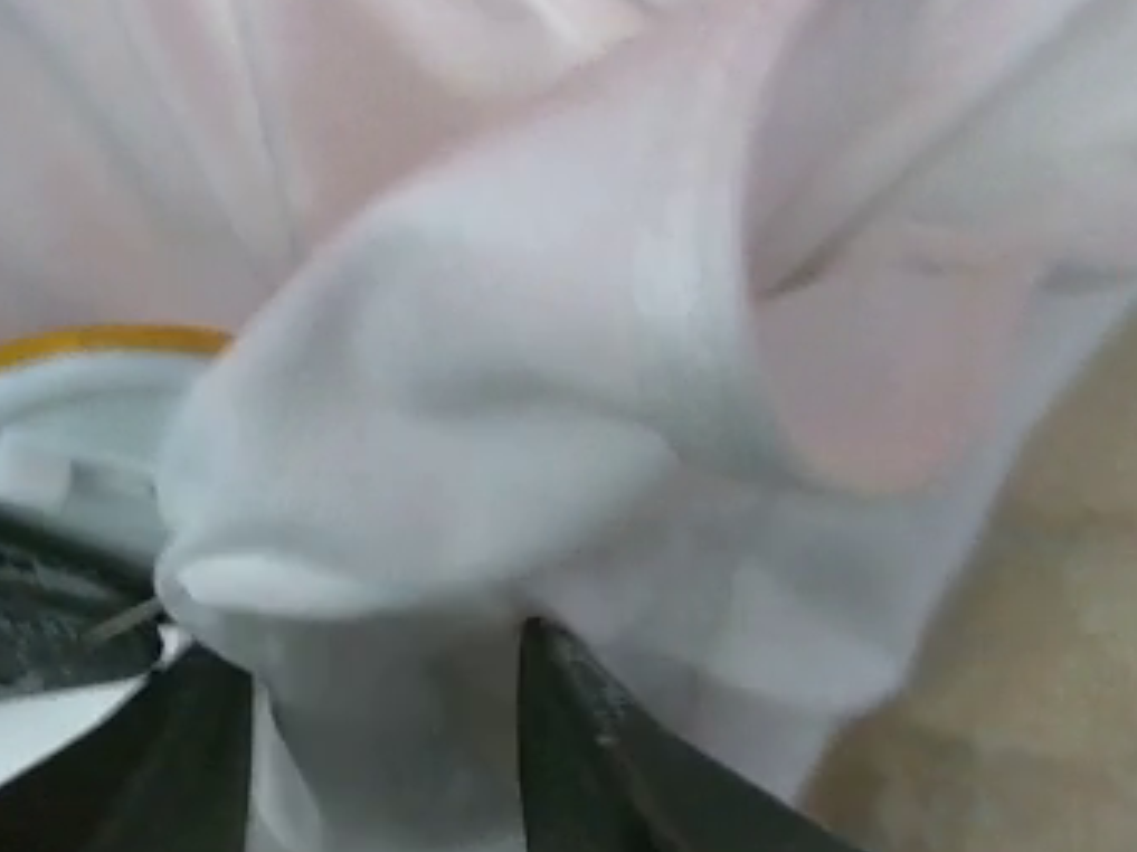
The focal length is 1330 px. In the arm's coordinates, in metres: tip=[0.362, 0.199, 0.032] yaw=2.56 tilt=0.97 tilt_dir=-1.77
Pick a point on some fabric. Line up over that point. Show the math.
Fabric: pixel (659, 88)
Where the gripper would land: (380, 652)
Error right in the picture ≈ 0.047 m
Error up in the picture ≈ 0.043 m
Picture right, in the arm's axes = (cos(yaw), sin(yaw)) = (cos(2.56), sin(2.56)) = (-0.836, 0.549)
Picture up, in the arm's axes = (-sin(yaw), cos(yaw)) = (-0.549, -0.836)
Move = error right × picture right + error up × picture up = 0.047 × (-0.836, 0.549) + 0.043 × (-0.549, -0.836) = (-0.063, -0.010) m
Goal = tip + move = (0.362, 0.199) + (-0.063, -0.010) = (0.299, 0.189) m
Length of the move = √((-0.063)² + (-0.010)²) = 0.064 m
Lined up before moving (within 0.02 m)? 0.064 ≥ 0.02, so no
